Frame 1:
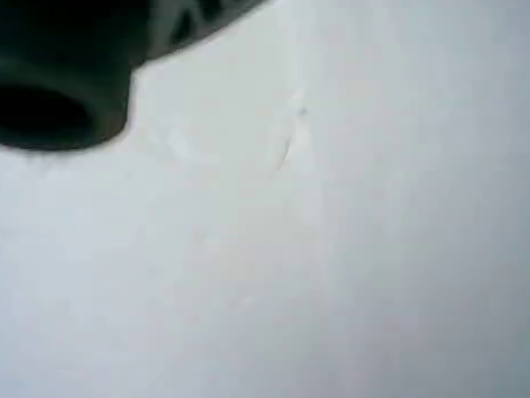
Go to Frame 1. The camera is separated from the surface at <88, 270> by 17.0 centimeters.
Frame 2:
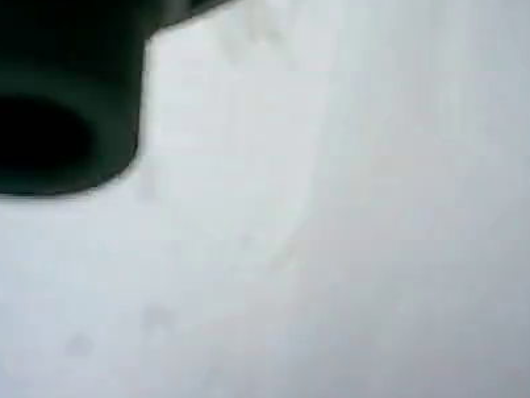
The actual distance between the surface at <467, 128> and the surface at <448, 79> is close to 1.1 centimeters.
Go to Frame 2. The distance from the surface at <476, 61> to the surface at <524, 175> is 2.6 centimeters.
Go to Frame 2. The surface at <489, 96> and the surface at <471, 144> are 1.0 centimeters apart.
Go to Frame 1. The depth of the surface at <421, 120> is 16.3 centimeters.
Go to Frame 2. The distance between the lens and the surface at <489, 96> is 12.3 centimeters.
